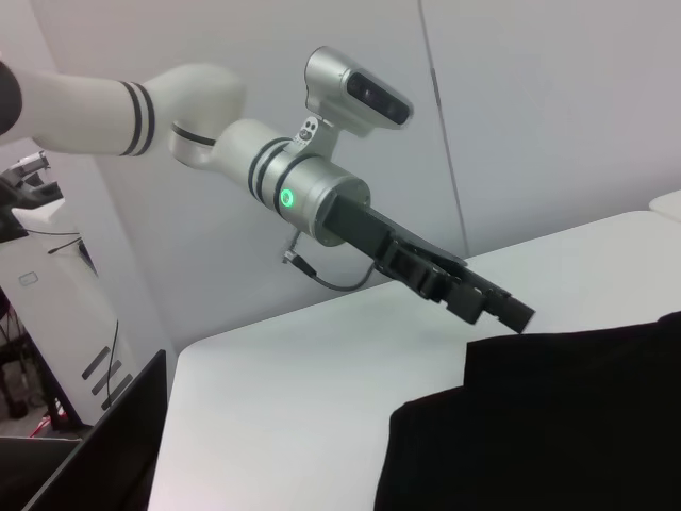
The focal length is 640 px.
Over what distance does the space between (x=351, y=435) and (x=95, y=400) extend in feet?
6.12

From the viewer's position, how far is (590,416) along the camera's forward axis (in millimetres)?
466

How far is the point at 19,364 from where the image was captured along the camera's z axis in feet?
8.45

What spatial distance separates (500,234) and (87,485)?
21.90 inches

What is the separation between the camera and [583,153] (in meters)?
0.80

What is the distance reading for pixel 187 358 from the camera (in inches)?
29.09

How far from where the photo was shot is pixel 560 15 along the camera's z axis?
0.73 meters

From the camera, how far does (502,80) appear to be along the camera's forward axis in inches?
29.75

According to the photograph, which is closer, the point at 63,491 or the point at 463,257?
the point at 63,491

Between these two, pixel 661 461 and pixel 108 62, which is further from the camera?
pixel 108 62

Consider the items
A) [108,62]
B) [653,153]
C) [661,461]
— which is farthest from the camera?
[653,153]

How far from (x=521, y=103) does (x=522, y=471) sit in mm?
475

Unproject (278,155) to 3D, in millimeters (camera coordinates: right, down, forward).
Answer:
(-59, -88, 558)

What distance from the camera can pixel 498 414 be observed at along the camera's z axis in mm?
492

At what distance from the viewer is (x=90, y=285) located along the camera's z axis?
1986 millimetres

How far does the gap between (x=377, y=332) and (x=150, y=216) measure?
0.30 m

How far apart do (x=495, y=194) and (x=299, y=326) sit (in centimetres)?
30.0

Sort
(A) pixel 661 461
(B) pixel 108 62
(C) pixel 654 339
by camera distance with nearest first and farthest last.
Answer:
(A) pixel 661 461 → (C) pixel 654 339 → (B) pixel 108 62

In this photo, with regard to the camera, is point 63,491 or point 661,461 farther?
point 63,491

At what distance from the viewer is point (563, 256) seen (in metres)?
0.71

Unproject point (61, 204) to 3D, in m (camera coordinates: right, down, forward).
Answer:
(-0.763, -0.139, 1.739)

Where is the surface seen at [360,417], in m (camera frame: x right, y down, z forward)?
(0.011, 0.135, 0.543)

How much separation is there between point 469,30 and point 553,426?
458 mm
